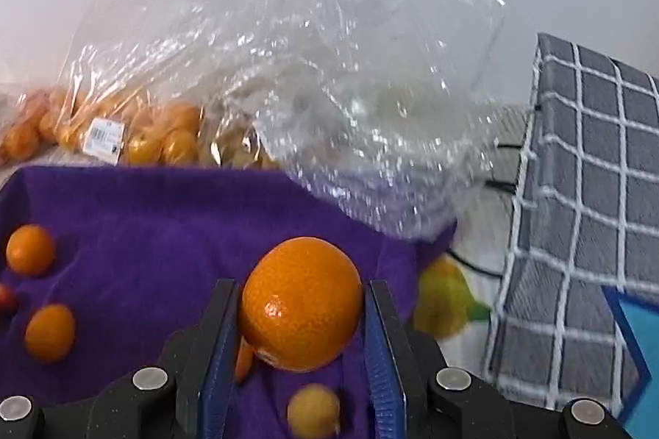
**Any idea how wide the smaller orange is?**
Just about 3 cm.

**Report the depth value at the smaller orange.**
10 cm from the camera.

